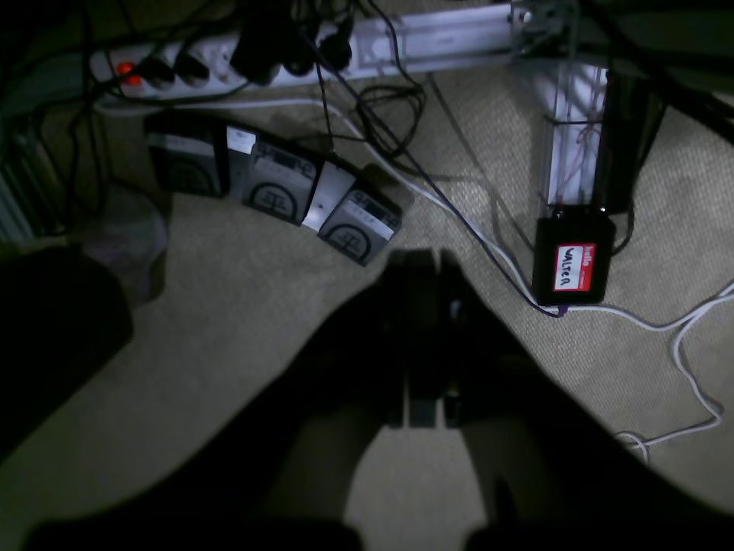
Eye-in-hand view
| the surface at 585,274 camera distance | 0.577m |
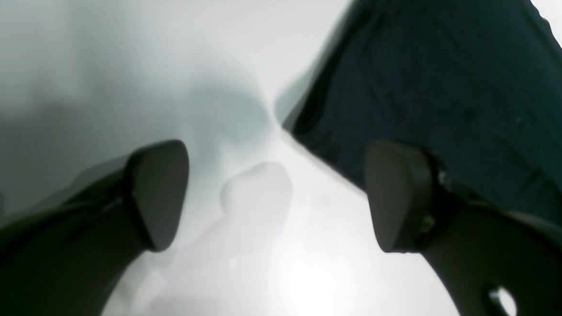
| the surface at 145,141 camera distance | 0.139m |
